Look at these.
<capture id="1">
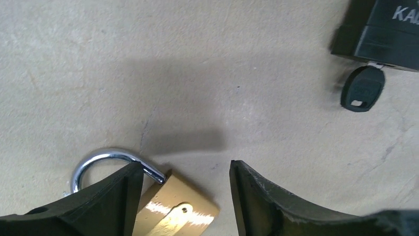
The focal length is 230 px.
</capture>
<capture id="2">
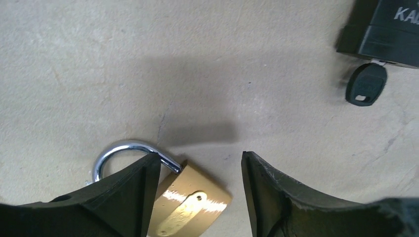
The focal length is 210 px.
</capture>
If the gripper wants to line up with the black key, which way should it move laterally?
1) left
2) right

2

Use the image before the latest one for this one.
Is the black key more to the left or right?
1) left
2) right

2

